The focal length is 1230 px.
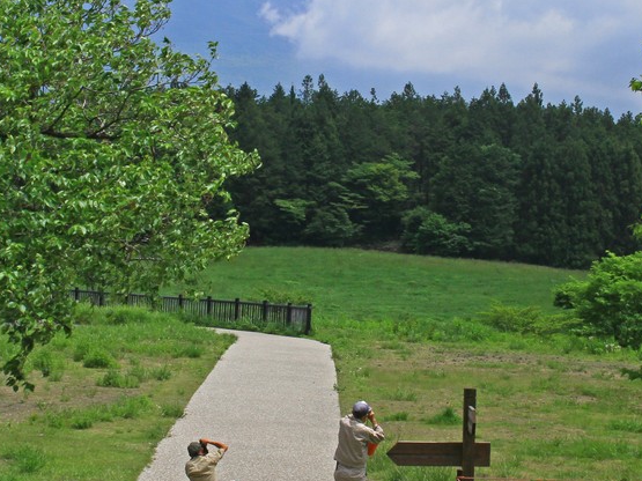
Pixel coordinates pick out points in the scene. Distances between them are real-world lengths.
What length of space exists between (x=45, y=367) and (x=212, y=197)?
16.0 metres

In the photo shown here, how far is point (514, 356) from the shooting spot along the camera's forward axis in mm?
41727

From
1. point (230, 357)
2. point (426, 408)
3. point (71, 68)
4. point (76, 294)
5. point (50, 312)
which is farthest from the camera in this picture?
point (76, 294)

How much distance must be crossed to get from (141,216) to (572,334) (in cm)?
4185

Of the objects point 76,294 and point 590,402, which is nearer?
point 590,402

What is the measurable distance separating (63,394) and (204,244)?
45.8 ft

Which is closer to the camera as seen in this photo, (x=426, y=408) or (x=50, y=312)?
(x=50, y=312)

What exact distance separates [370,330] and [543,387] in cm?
1871

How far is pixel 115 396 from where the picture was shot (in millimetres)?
26505

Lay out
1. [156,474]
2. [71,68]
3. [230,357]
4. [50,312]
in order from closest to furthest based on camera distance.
[50,312] < [71,68] < [156,474] < [230,357]

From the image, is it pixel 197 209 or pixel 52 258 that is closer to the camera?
pixel 52 258

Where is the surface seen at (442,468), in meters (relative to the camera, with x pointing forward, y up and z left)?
(18.36, -3.39, -1.80)

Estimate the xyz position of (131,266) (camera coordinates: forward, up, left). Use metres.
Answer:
(12.44, -0.26, 1.93)

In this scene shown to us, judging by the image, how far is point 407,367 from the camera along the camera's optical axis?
36.0 meters

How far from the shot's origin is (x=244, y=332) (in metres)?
46.6

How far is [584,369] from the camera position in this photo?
124ft

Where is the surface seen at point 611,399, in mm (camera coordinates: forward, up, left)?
(30134, -3866, -7064)

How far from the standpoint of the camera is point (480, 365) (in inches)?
1491

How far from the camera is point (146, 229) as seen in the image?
493 inches

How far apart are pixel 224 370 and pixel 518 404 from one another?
786 centimetres

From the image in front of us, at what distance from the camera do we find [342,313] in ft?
207

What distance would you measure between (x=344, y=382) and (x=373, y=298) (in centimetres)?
4463

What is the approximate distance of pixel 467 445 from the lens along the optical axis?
13.3 meters
